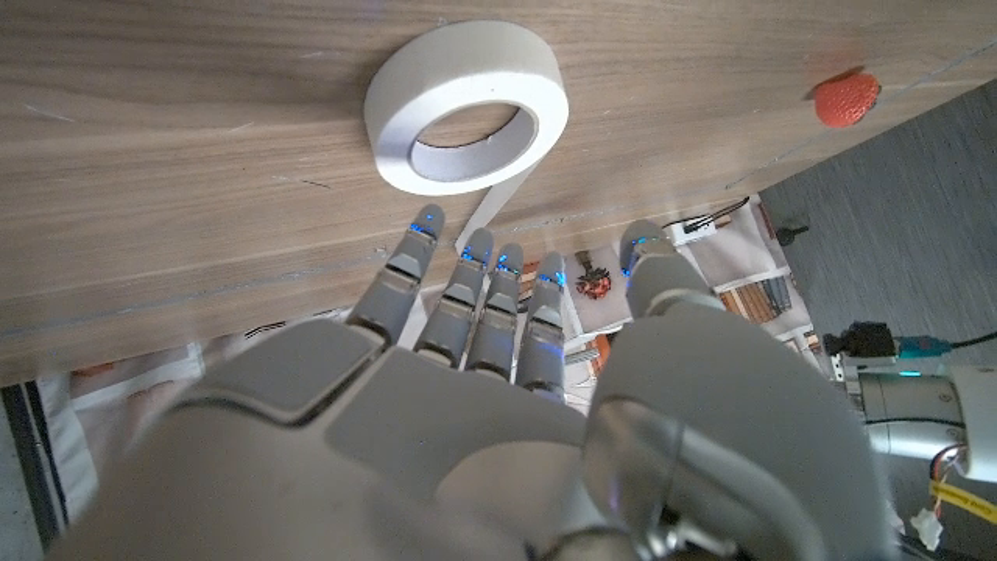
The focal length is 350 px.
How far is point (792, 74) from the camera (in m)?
0.292
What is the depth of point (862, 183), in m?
1.506
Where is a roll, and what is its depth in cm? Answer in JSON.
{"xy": [468, 102], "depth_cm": 16.6}
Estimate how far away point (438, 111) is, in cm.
16.7
